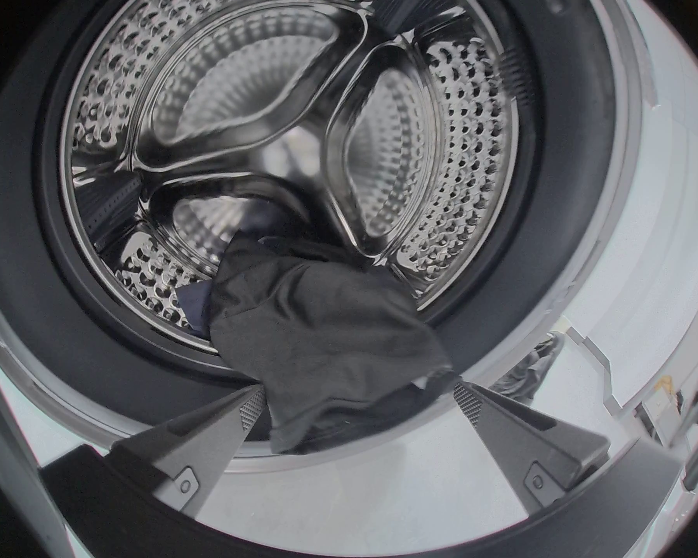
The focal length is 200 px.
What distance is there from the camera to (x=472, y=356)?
12.9 centimetres

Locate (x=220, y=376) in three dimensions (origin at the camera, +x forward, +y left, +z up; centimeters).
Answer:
(12.4, 9.5, -7.1)

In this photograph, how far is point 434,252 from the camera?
13.12 inches

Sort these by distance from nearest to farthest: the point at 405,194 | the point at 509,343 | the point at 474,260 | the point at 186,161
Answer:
the point at 509,343, the point at 474,260, the point at 186,161, the point at 405,194

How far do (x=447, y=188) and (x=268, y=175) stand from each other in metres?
0.284

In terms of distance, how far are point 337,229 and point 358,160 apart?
119mm

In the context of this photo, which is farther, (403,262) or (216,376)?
(403,262)

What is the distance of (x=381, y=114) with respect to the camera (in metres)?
0.253

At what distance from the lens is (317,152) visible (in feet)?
0.798

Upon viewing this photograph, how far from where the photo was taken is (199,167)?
0.222 m

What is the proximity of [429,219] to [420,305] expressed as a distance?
8.46 inches

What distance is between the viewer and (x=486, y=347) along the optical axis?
0.125 m

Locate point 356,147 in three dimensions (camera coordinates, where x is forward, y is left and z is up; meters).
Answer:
(0.269, -0.010, 0.196)

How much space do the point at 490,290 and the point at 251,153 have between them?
0.308 metres

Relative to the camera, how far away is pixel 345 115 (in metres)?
0.228

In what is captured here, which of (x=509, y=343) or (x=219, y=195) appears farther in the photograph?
(x=219, y=195)

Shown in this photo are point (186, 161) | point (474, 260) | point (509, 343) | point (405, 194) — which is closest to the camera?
point (509, 343)

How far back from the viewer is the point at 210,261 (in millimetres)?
328

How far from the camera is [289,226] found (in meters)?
0.310

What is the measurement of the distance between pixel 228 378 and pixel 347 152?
30.3 centimetres

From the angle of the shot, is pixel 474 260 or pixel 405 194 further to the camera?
pixel 405 194

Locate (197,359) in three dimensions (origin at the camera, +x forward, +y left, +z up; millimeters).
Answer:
(119, 110, -57)

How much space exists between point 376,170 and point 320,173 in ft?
0.341
